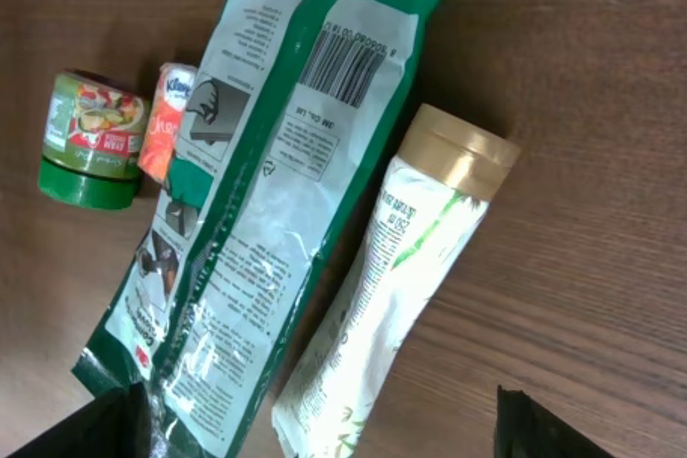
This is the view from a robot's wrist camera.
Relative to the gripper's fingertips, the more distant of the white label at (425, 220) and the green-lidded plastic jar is the green-lidded plastic jar.
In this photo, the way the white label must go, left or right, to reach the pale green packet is left.
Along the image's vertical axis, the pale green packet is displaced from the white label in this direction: up.
